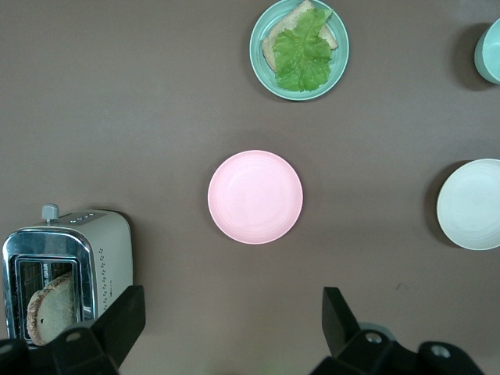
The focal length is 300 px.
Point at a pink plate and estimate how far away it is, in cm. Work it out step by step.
Pixel: (255, 198)
Endpoints: (208, 197), (302, 197)
Size in the image = 302 - 208 = 94 px
Real size ≈ 19.7 cm
Depth = focal length · real size / size in the image = 300 · 19.7 / 94 = 62.9 cm
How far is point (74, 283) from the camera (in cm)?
50.6
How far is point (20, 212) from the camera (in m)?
0.66
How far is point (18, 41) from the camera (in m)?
0.61
